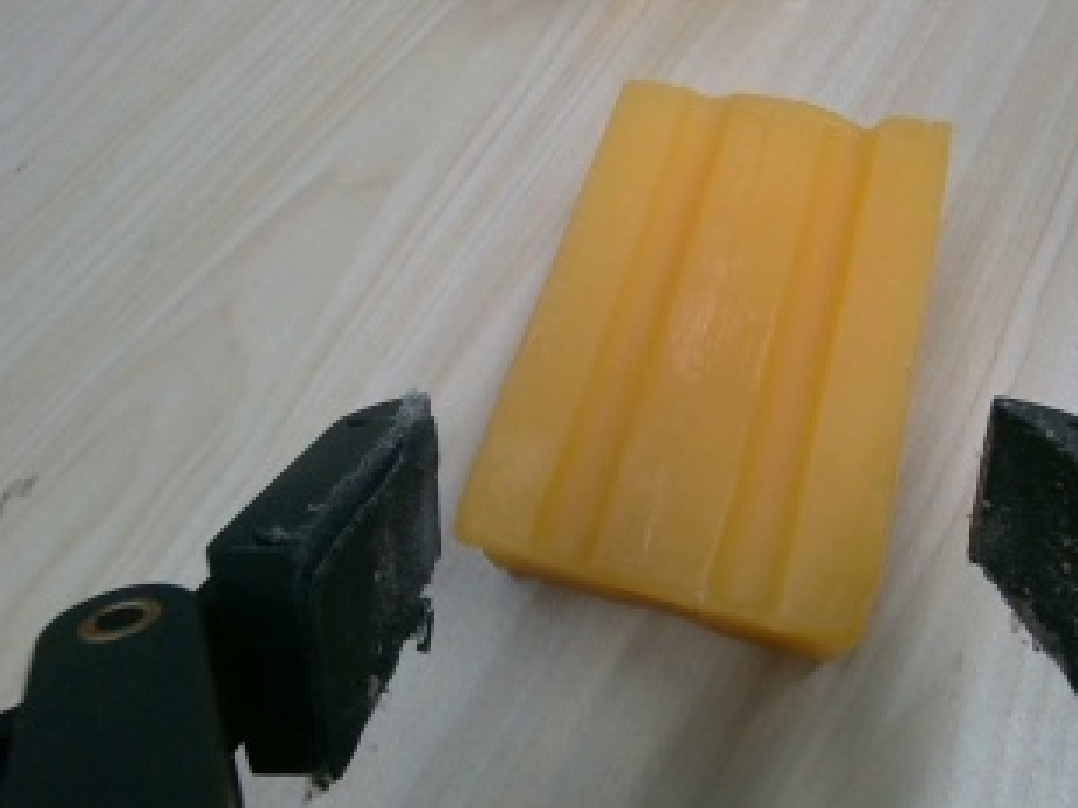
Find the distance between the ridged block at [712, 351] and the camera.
~13.8 centimeters
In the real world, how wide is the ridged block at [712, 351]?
~7.0 centimeters
